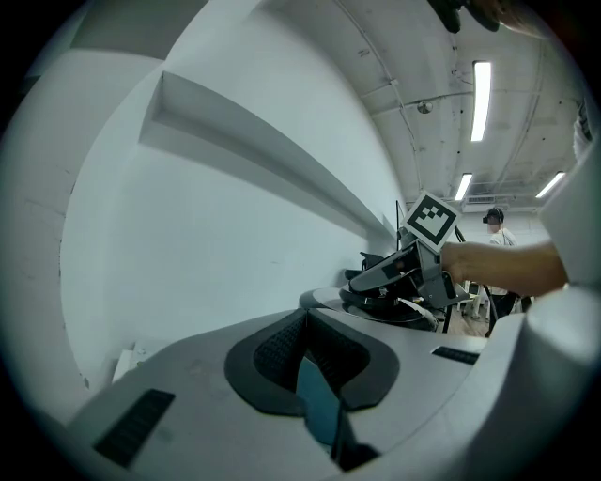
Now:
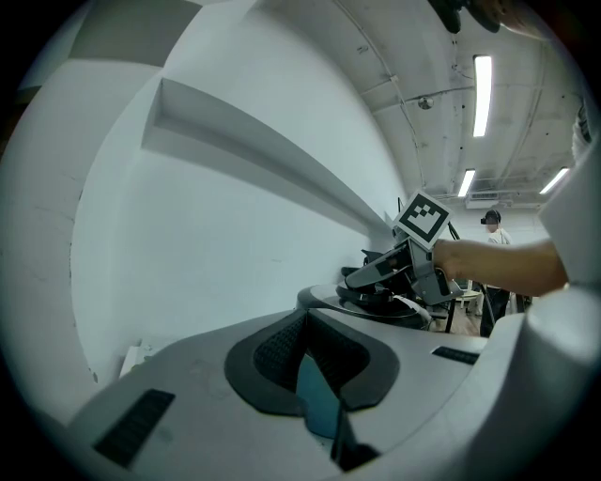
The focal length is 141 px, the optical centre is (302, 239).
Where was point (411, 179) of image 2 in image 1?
[408, 183]
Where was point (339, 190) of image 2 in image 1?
[339, 192]
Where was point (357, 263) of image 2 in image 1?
[356, 265]
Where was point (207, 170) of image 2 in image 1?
[206, 168]
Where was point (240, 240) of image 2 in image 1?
[239, 240]
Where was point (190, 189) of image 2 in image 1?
[188, 187]
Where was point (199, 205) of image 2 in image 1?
[197, 203]
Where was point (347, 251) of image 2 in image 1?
[346, 253]
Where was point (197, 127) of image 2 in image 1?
[198, 124]
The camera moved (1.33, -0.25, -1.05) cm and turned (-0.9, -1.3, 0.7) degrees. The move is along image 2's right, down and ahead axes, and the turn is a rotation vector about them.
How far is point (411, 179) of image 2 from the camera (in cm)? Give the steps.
Match in image 1: (408, 183)
Lens distortion: too large to triangulate
Estimated depth ≈ 265.7 cm
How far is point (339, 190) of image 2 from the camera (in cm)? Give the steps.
Match in image 1: (339, 192)
Lens distortion: small
With the camera's turn undone = (339, 192) rotated by (0.9, 1.3, -0.7) degrees = (342, 189)
Disparity in x = 342 - 339 = 3 px, too small to triangulate
Estimated depth ≈ 78.7 cm
